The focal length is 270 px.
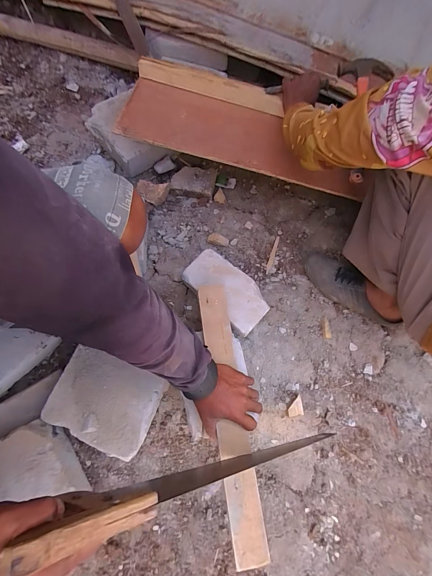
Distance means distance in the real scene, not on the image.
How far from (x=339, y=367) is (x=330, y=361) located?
0.03m

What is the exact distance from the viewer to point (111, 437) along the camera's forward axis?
1.639 ft

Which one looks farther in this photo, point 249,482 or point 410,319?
point 410,319

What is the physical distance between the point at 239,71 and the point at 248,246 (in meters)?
0.56

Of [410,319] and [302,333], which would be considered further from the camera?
[302,333]

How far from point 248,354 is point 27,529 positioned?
1.491ft

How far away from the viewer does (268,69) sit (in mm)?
791

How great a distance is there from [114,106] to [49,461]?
0.92 m

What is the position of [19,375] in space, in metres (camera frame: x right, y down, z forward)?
(-0.397, 0.176, 0.552)

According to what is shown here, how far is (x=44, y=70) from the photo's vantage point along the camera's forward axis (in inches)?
37.47

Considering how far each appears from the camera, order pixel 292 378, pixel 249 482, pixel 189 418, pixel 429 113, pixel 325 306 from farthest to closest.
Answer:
pixel 325 306 → pixel 292 378 → pixel 189 418 → pixel 249 482 → pixel 429 113

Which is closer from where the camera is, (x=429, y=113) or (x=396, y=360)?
(x=429, y=113)

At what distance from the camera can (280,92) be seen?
0.69 meters

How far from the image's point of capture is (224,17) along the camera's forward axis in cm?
82.2

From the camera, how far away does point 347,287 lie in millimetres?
655

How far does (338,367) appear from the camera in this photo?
646 millimetres

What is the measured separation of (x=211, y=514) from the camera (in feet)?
1.74

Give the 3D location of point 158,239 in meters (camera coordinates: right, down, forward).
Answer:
(-0.155, -0.129, 0.729)

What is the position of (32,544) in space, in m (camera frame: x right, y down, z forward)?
(-0.161, 0.225, 0.240)

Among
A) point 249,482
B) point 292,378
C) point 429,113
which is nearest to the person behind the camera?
point 429,113

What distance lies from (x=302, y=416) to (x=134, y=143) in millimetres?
826

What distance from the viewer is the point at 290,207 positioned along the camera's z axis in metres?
0.78

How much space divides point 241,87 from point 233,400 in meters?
0.75
